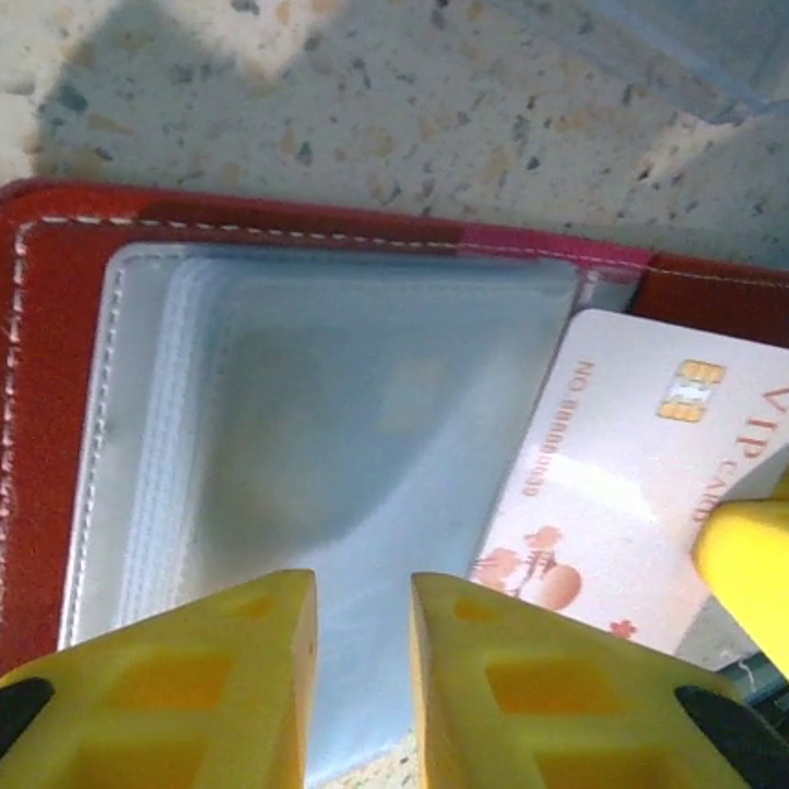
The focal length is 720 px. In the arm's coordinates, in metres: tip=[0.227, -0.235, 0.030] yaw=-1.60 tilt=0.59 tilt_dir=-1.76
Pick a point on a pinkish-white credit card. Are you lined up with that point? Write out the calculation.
Pinkish-white credit card: pixel (660, 421)
Going straight down, the gripper lands at: (331, 570)
Error right in the picture ≈ 0.058 m
Error up in the picture ≈ 0.006 m
Picture right, in the arm's axes = (cos(yaw), sin(yaw)) = (cos(-1.60), sin(-1.60)) = (-0.029, -1.000)
Picture up, in the arm's axes = (-sin(yaw), cos(yaw)) = (1.000, -0.029)
Move = error right × picture right + error up × picture up = 0.058 × (-0.029, -1.000) + 0.006 × (1.000, -0.029) = (0.004, -0.058) m
New position = tip + move = (0.227, -0.235) + (0.004, -0.058) = (0.231, -0.293) m
Length of the move = √(0.004² + (-0.058)²) = 0.058 m
Lined up (within 0.02 m)? 0.058 ≥ 0.02, so no
